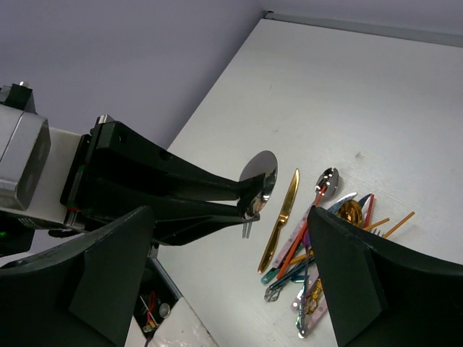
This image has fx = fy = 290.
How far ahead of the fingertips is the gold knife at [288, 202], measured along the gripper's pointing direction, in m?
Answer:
Around 0.244 metres.
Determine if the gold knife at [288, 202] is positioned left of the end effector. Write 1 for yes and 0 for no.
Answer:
0
